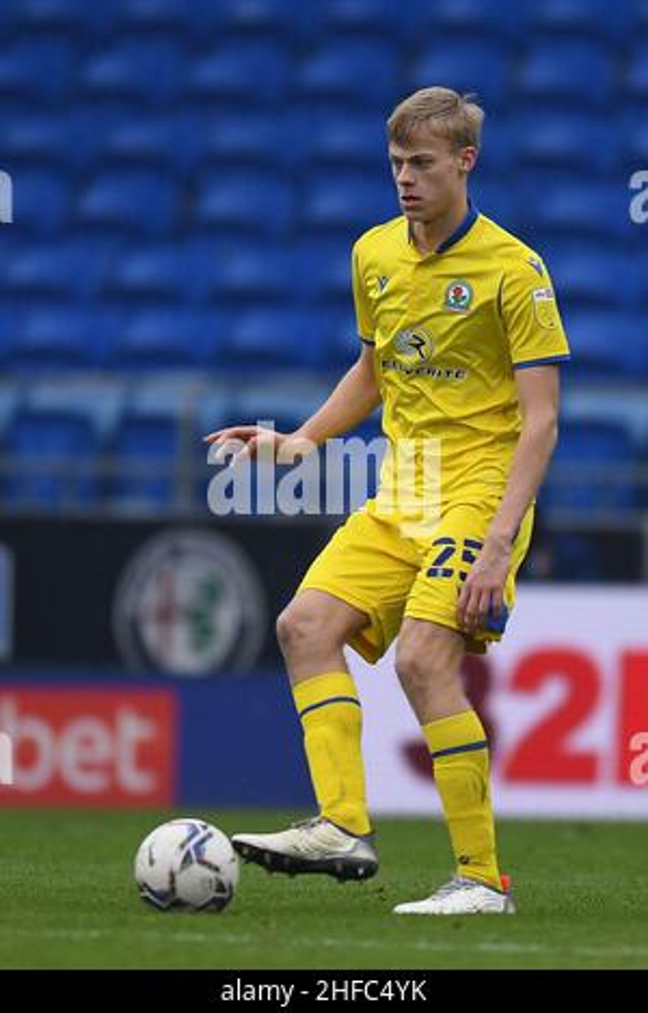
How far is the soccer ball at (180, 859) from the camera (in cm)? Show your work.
Opposite edges: (133, 865), (239, 865)
True size ≈ 26.6 cm
Apparent size = 239 - 133 = 106 px
Focal length ≈ 2470 px
Depth = focal length * true size / apparent size = 2470 * 26.6 / 106 = 619.8 cm
